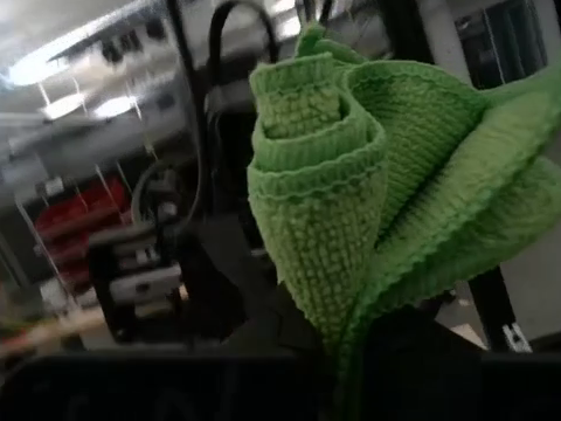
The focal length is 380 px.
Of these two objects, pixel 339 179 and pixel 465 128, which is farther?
pixel 465 128

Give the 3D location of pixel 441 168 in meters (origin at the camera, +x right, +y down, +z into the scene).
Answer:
(0.040, -0.010, 0.092)

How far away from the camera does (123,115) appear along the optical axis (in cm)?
450.5

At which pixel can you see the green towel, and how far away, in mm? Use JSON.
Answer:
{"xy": [344, 333], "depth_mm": 75}

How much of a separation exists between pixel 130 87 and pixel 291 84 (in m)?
4.867

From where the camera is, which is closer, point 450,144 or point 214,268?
point 450,144

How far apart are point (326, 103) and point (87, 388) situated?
0.062 meters

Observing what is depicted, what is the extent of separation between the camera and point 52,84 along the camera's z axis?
13.702 ft

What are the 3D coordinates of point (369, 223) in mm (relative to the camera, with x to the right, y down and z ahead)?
(18, 3, 76)

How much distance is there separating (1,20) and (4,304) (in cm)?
261.9

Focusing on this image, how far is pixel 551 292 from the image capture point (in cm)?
208.4

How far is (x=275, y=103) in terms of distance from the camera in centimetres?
7.7

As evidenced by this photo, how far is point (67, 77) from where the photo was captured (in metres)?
4.187

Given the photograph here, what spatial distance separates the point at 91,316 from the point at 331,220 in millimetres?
2464

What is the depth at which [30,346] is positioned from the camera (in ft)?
7.164

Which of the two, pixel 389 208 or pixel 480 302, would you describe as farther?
pixel 480 302

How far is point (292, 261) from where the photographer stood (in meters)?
0.075

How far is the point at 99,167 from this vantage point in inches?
179.94
